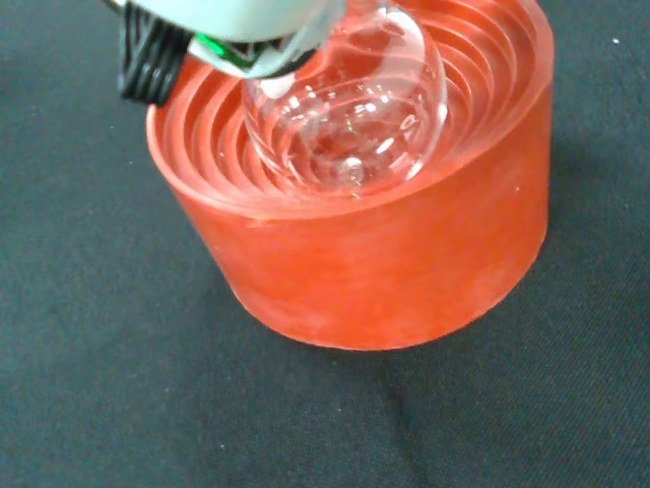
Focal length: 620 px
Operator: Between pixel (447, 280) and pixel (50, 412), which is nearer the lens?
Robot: Pixel (447, 280).
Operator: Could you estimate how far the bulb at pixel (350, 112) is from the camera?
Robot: About 143 mm.
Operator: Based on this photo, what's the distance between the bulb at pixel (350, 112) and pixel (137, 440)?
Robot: About 93 mm.
